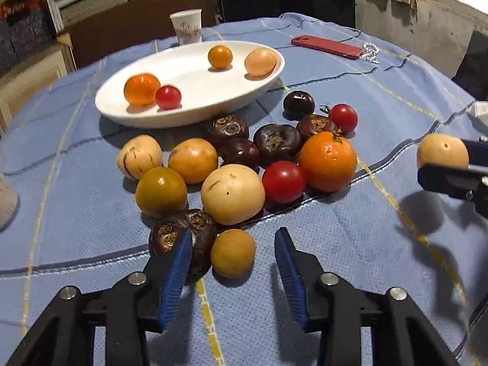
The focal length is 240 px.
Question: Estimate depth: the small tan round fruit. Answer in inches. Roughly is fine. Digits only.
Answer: 5

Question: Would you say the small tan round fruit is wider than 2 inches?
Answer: no

